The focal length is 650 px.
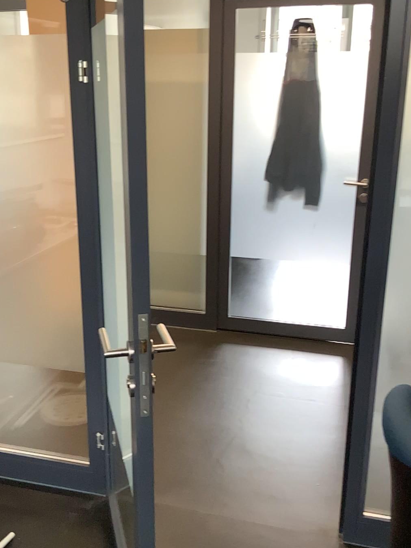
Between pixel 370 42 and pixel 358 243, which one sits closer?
pixel 370 42

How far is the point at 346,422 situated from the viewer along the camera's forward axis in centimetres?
228

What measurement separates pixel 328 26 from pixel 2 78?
7.07 feet

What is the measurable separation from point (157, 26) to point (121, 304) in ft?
7.70

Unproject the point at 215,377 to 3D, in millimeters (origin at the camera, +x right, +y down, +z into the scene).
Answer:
(57, 581, 3647)

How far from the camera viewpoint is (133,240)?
1.41 metres

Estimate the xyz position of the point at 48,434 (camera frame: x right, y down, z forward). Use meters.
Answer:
(-0.74, 0.76, 3.02)

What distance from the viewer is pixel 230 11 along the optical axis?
12.4 ft

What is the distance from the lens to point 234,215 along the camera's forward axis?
410 centimetres

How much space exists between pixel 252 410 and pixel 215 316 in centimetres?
112

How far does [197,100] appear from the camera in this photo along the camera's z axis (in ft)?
13.3

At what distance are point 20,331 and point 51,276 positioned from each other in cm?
28

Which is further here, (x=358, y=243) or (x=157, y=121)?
(x=157, y=121)

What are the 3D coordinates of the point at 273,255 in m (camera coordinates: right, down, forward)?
(0.43, -0.12, 4.11)

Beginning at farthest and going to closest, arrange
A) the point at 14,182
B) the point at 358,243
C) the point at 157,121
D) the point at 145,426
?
1. the point at 157,121
2. the point at 14,182
3. the point at 358,243
4. the point at 145,426

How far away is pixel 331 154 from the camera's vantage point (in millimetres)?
3872

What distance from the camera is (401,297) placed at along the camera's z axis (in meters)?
2.11

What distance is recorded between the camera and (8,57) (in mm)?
2223

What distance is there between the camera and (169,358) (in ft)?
12.7

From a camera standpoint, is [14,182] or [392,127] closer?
[392,127]

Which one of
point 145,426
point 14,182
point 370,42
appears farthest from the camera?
point 14,182

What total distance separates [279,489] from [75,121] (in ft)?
5.39

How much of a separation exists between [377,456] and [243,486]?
56cm
